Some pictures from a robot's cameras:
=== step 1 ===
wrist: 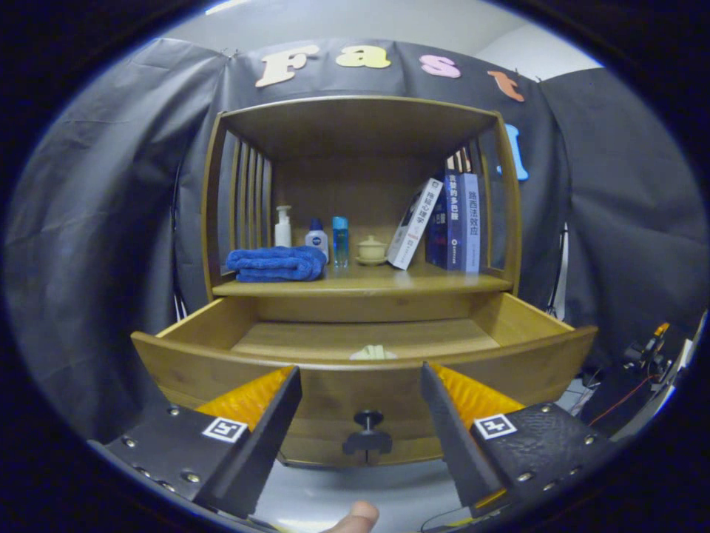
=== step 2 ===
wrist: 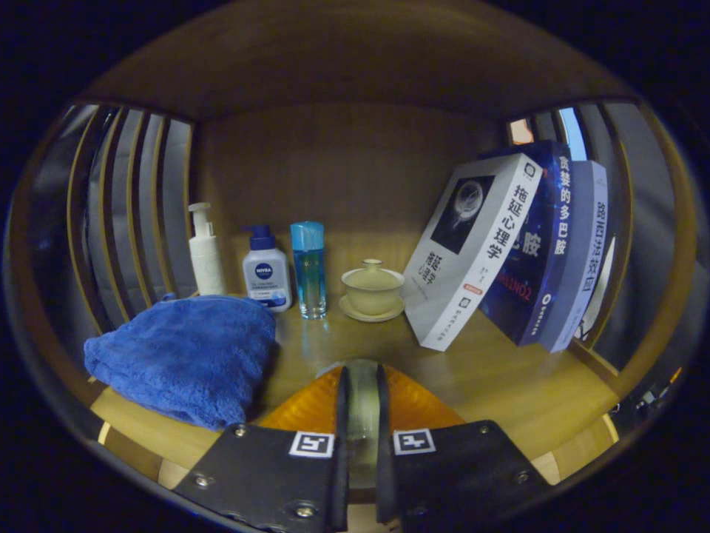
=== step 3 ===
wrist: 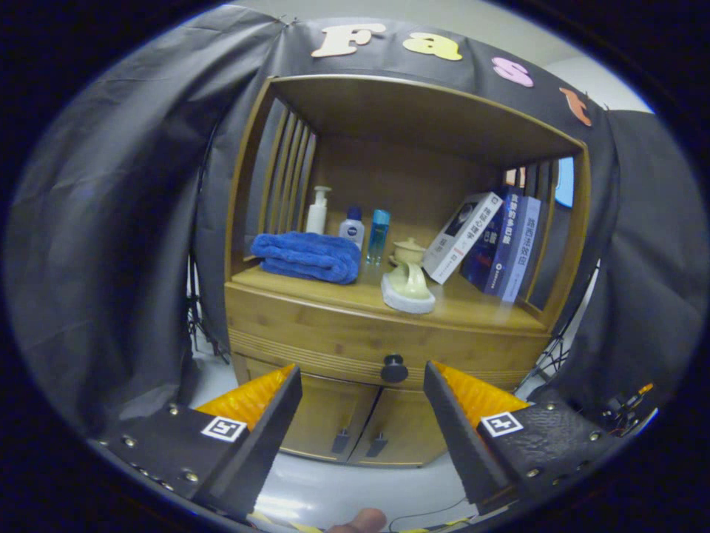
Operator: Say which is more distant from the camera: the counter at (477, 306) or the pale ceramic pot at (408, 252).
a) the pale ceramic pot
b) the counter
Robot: a)
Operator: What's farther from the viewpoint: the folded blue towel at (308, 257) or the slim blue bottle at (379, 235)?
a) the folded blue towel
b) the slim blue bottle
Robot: b)
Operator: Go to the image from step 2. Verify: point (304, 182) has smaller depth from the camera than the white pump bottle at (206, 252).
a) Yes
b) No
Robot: b)
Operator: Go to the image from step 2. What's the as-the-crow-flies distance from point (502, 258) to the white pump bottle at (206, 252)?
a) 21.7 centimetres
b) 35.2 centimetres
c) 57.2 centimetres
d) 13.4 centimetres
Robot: b)
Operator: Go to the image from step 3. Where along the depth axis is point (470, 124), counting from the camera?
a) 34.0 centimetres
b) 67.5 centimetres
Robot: a)
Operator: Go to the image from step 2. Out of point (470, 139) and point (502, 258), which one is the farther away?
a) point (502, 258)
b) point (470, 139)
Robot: b)
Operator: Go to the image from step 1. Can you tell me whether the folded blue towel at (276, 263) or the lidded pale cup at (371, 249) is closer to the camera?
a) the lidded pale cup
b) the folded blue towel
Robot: b)
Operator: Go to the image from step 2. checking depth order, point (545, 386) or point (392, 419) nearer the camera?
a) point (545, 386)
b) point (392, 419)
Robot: b)
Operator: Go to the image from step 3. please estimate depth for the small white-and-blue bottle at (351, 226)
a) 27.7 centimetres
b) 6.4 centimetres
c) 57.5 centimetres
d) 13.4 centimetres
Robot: c)
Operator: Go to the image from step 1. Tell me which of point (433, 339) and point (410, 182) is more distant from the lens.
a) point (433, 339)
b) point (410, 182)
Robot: b)
